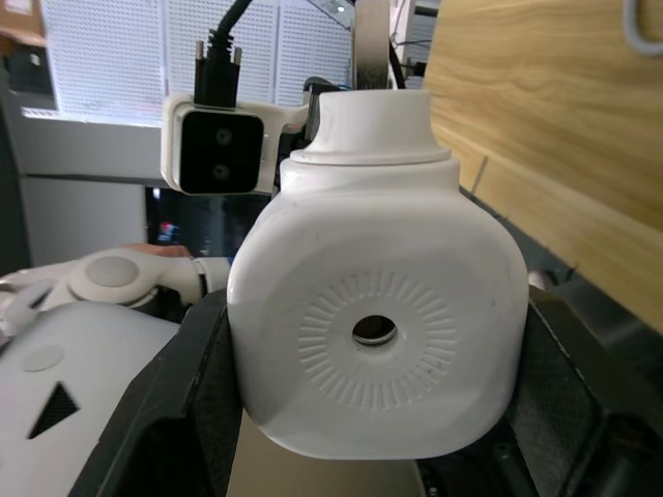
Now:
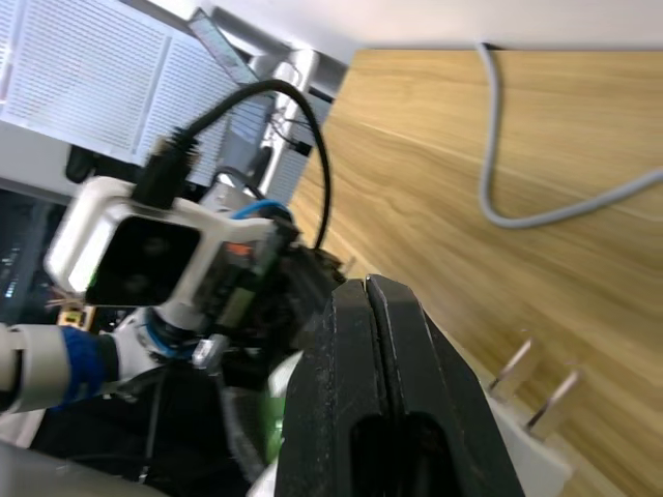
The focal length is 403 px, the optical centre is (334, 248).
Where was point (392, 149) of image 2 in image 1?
[511, 24]
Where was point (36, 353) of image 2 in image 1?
[213, 276]
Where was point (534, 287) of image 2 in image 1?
out of view
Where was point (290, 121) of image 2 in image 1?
[402, 44]
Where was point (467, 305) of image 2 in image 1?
[623, 165]
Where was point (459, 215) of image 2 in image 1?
[600, 65]
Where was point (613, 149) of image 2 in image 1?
out of view
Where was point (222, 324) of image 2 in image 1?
moved
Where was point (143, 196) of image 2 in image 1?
moved
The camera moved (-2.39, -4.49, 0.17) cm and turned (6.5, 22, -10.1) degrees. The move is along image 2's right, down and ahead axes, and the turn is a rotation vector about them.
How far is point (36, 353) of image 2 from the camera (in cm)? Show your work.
In image 1: (213, 276)
Lens distortion: too large to triangulate
Depth ≈ 29.4 cm
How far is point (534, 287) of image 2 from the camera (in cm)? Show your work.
In image 1: out of view, so can't triangulate
Depth ≈ 29.1 cm
